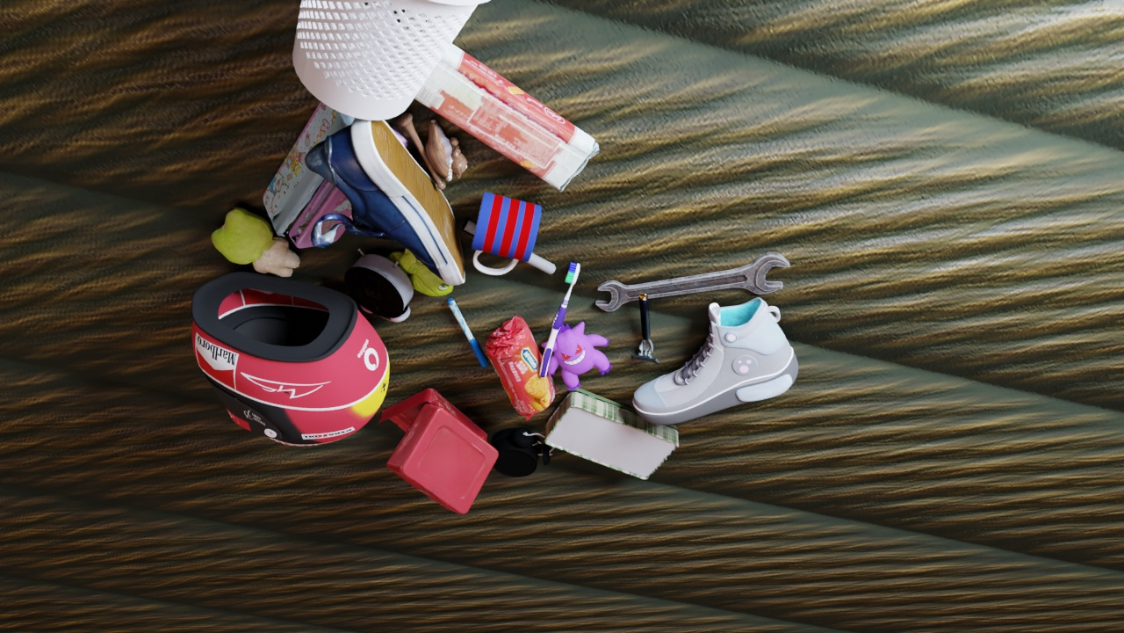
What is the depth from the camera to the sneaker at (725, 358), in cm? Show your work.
Edge pixels: (632, 402), (796, 357)
True size across the view ≈ 25.2 cm
Apparent size = sqrt((796 - 632)^2 + (402 - 357)^2) = 170 px
Focal length ≈ 810 px
Depth = focal length * true size / apparent size = 810 * 25.2 / 170 = 120.1 cm
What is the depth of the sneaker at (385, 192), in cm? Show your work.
Edge pixels: (338, 131), (458, 285)
True size across the view ≈ 24.0 cm
Apparent size = sqrt((458 - 338)^2 + (285 - 131)^2) = 195 px
Depth = focal length * true size / apparent size = 810 * 24.0 / 195 = 99.7 cm
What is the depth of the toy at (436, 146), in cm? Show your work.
Edge pixels: (404, 113), (450, 182)
True size across the view ≈ 10.1 cm
Apparent size = sqrt((450 - 404)^2 + (182 - 113)^2) = 83 px
Depth = focal length * true size / apparent size = 810 * 10.1 / 83 = 98.6 cm
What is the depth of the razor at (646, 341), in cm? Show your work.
Edge pixels: (641, 293), (652, 362)
True size across the view ≈ 10.2 cm
Apparent size = sqrt((652 - 641)^2 + (362 - 293)^2) = 70 px
Depth = focal length * true size / apparent size = 810 * 10.2 / 70 = 118.0 cm
